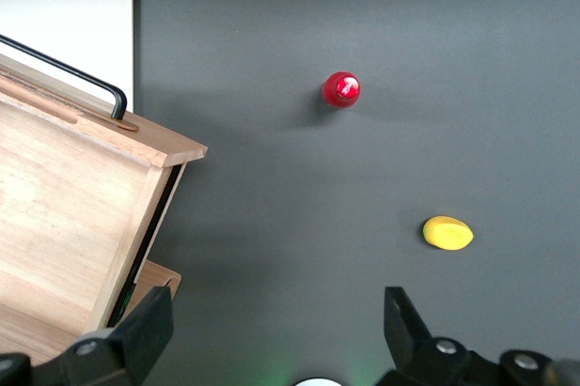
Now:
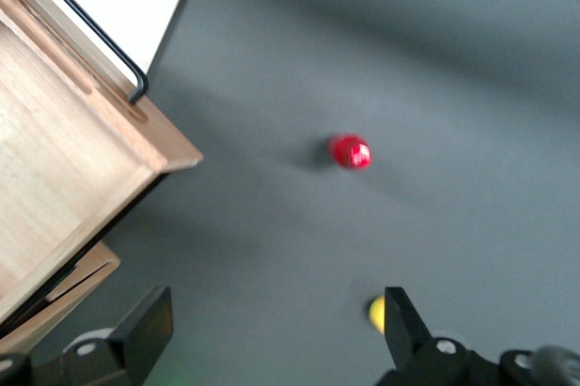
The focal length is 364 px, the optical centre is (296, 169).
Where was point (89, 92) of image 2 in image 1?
[75, 121]
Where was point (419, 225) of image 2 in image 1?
[440, 136]
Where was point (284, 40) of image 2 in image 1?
[242, 14]
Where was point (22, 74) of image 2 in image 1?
[22, 136]
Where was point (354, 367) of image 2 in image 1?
[431, 292]
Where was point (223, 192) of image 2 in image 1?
[244, 177]
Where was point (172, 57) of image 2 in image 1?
[149, 74]
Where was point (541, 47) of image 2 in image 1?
out of view
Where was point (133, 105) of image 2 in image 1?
[121, 120]
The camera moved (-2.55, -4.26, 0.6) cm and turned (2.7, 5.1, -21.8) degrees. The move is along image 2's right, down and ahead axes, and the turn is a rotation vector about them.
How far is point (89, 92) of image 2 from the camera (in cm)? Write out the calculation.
Same point in image 1: (75, 121)
Lens distortion: small
Without the rotation = (75, 121) rotated by (-2.7, -5.1, 21.8) degrees = (64, 47)
Parallax in y = 47 - 92 = -45 px
Pixels from centre = 47 - 169 = -122 px
Depth = (focal length · move down - pixels from centre · move ahead) / parallax = (364 · (-4.26) - (-122) · 0.6) / (-45) = (-1550.64 - (-73.2)) / (-45) = -1477.44 / (-45) = 32.8 cm
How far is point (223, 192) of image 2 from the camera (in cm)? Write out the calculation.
Same point in image 1: (244, 177)
Lens distortion: small
Without the rotation = (244, 177) rotated by (-2.7, -5.1, 21.8) degrees = (209, 168)
Parallax in y = 168 - 192 = -24 px
Pixels from centre = 168 - 169 = -1 px
Depth = (focal length · move down - pixels from centre · move ahead) / parallax = (364 · (-4.26) - (-1) · 0.6) / (-24) = (-1550.64 - (-0.6)) / (-24) = -1550.04 / (-24) = 64.6 cm
